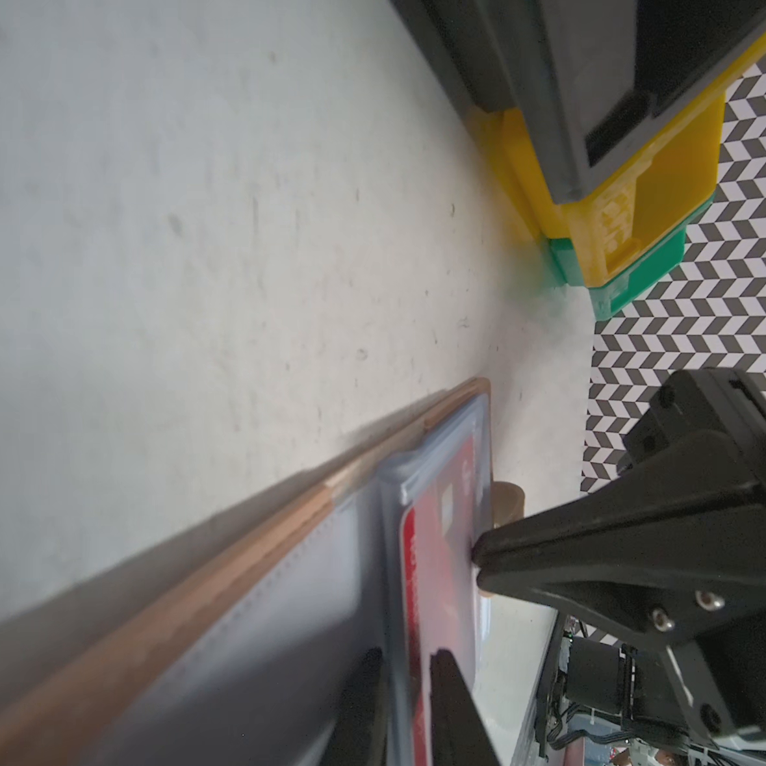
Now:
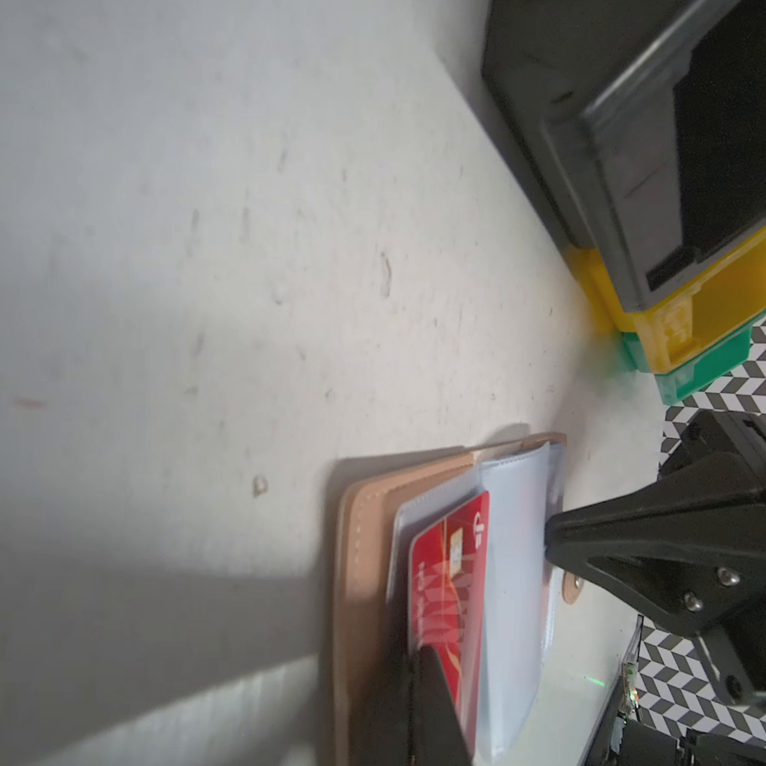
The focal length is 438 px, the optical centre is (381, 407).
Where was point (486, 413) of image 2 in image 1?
[352, 385]
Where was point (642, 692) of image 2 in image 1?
hidden
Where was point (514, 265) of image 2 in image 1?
[377, 125]
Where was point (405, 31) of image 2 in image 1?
out of view
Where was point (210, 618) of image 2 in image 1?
out of view
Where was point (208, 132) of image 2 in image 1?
out of view
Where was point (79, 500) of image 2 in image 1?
out of view
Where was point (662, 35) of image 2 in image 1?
out of view
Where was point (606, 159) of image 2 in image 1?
out of view
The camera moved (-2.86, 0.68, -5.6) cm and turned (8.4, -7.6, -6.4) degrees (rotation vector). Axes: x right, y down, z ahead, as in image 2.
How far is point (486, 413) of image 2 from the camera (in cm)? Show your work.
Match in image 1: (352, 385)
Lens distortion: small
With the camera's turn undone = (352, 385) rotated by (-8.4, 7.6, 6.4) degrees = (409, 449)
Disparity in x = 409 - 486 = -77 px
Pixels from centre = 409 - 381 = 28 px
Depth = (focal length * move right - pixels from centre * move ahead) / disparity = (438 * (-2.86) - 28 * (-5.6)) / (-77) = (-1252.68 - (-156.8)) / (-77) = -1095.88 / (-77) = 14.2 cm
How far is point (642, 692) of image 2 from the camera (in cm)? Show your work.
Match in image 1: hidden, so can't triangulate
Depth ≈ 78.1 cm
